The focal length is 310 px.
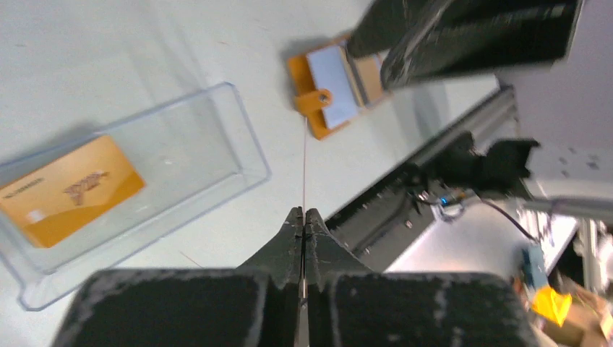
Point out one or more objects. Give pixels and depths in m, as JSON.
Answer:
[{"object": "box", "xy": [246, 144], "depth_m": 0.345}]

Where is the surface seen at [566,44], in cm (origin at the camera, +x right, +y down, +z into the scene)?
(11.3, -5.7, 13.5)

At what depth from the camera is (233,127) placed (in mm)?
335

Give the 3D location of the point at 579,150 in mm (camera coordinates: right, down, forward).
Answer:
(349, -31, 398)

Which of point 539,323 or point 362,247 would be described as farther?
point 539,323

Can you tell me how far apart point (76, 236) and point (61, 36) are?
0.164m

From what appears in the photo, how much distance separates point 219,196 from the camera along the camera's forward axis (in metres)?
0.332

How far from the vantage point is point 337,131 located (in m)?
0.417

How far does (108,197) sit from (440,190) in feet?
1.610

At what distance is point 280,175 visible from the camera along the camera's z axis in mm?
373

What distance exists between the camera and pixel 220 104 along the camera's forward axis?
0.325m

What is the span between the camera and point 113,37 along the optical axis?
26.6 centimetres

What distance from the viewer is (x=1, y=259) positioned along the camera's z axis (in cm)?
23.6

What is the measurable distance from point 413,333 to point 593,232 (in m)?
1.501

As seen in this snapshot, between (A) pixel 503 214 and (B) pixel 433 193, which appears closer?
(B) pixel 433 193

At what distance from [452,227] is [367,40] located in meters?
0.495

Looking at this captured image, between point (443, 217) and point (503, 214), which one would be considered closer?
point (443, 217)

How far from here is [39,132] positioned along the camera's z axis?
24.3cm
